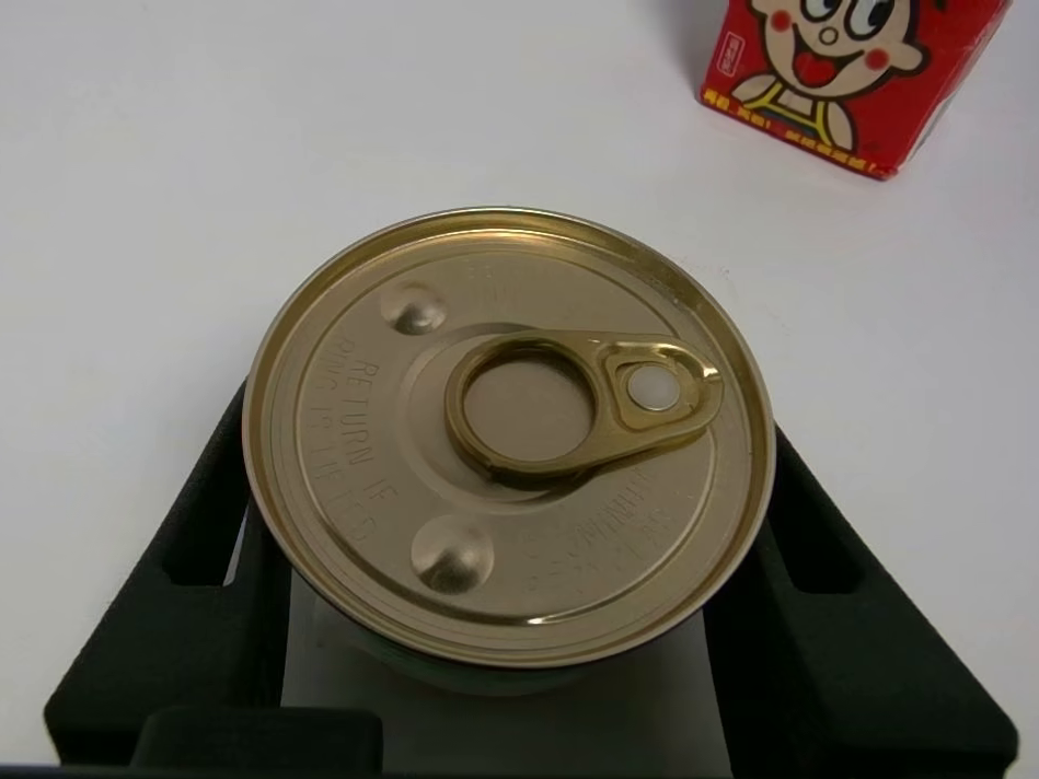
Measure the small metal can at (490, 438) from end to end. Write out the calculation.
True size ≈ 6.5 cm
Endpoints: (244, 438), (773, 438)
Size in the image = 773 - 244 = 529 px
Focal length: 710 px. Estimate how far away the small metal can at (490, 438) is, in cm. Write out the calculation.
Depth = focal length · true size / size in the image = 710 · 6.5 / 529 = 8.7 cm
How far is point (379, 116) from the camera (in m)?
0.178
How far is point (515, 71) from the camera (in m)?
0.185
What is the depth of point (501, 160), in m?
0.168
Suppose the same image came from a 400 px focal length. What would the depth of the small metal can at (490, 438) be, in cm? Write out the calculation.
Depth = focal length · true size / size in the image = 400 · 6.5 / 529 = 4.9 cm
